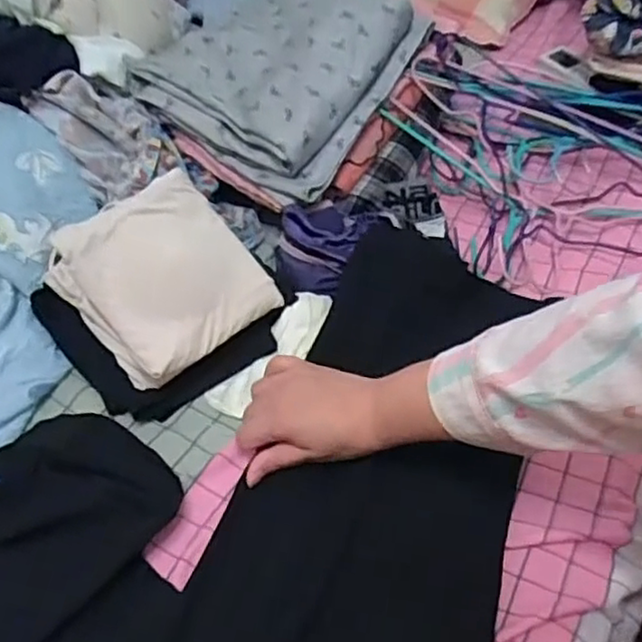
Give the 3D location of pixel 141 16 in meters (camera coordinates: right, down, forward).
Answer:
(-0.198, -0.335, 0.773)

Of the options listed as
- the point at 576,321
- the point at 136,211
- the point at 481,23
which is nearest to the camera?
the point at 576,321

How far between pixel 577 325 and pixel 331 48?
46.4cm

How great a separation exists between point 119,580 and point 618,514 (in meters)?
0.402

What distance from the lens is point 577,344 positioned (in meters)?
0.384

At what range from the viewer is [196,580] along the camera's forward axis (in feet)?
1.651

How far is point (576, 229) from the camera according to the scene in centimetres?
72.9

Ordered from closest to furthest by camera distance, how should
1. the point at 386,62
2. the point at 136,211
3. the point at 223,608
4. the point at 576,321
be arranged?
the point at 576,321 → the point at 223,608 → the point at 136,211 → the point at 386,62

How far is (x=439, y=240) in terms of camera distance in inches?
27.69

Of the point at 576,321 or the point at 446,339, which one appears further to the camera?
the point at 446,339

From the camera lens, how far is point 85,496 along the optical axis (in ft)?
1.679

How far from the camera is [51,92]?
0.690m

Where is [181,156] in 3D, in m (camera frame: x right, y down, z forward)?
(-0.151, -0.176, 0.744)

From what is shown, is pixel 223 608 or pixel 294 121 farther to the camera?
pixel 294 121

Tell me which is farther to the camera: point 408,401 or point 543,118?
point 543,118

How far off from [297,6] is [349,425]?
49.6 centimetres

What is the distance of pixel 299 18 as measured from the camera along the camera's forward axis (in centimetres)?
76.0

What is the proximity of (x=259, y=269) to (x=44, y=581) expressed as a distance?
32.9 cm

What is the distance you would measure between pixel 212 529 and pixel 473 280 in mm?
351

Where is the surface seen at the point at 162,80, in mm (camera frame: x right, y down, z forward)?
(-167, -252, 731)

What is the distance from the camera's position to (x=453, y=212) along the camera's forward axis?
2.527ft

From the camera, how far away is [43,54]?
0.710m

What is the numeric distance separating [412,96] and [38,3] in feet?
1.314
